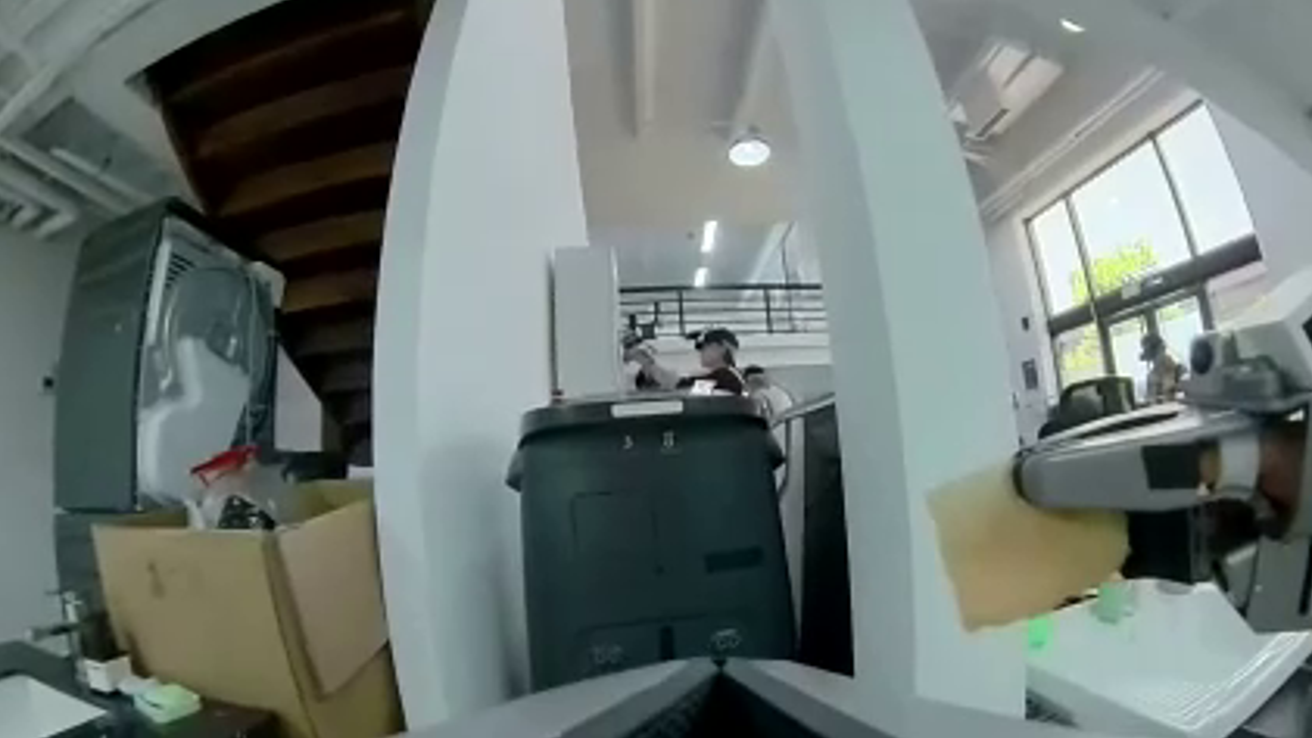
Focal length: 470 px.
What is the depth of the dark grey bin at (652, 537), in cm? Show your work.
Physical size ≈ 52.8 cm
Edge pixels: (523, 548), (780, 518)
Size in pixels = √((780 - 523)² + (548 - 518)²) = 259 px
Depth = focal length × physical size / size in pixels = 470 × 52.8 / 259 = 95.8 cm
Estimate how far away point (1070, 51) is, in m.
3.84
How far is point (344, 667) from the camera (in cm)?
58.4
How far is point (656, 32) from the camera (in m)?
4.04
